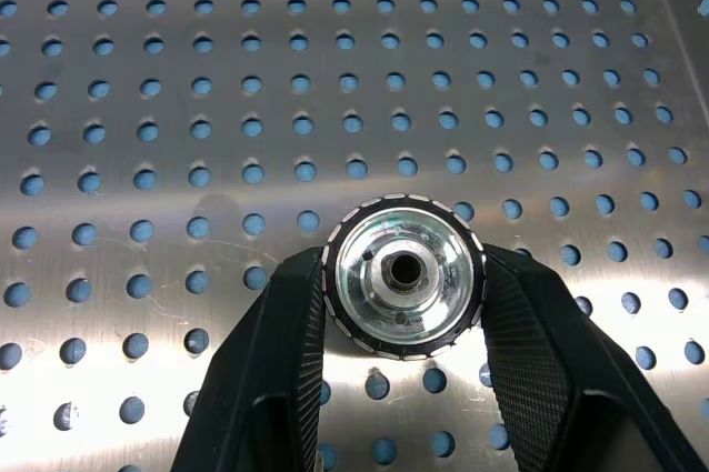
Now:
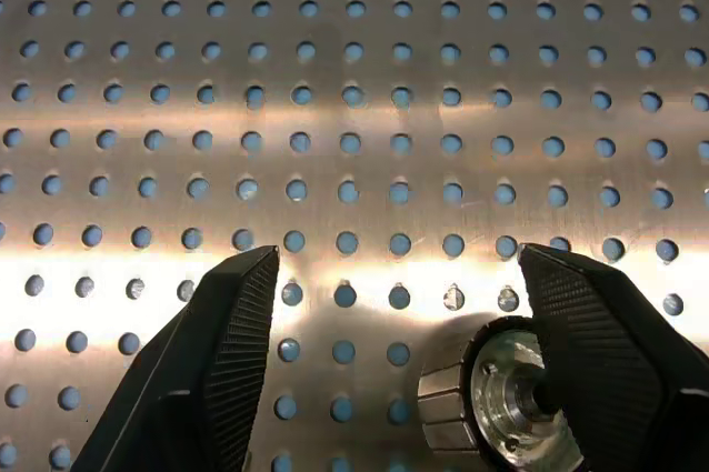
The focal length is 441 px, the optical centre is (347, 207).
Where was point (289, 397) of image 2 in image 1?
out of view
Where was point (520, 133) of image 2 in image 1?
hidden
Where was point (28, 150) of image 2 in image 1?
out of view
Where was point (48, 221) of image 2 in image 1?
out of view
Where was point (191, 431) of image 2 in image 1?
on the gripper
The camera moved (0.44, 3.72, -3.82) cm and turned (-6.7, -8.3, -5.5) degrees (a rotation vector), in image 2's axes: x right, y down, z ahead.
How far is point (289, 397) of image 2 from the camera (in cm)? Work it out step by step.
Match in image 1: out of view, so can't triangulate
Estimated depth ≈ 13.4 cm
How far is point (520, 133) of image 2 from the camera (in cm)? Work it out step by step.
Match in image 1: hidden, so can't triangulate
Estimated depth ≈ 15.5 cm
